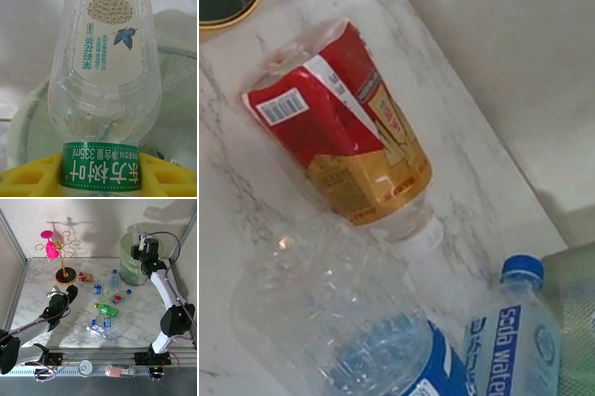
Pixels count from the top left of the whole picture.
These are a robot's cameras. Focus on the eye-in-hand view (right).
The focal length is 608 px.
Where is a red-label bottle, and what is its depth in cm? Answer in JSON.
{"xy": [341, 139], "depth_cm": 28.9}
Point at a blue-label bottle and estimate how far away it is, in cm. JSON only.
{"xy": [373, 372], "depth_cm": 28.2}
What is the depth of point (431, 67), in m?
0.496
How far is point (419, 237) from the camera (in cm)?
33.9
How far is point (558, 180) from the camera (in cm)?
63.5
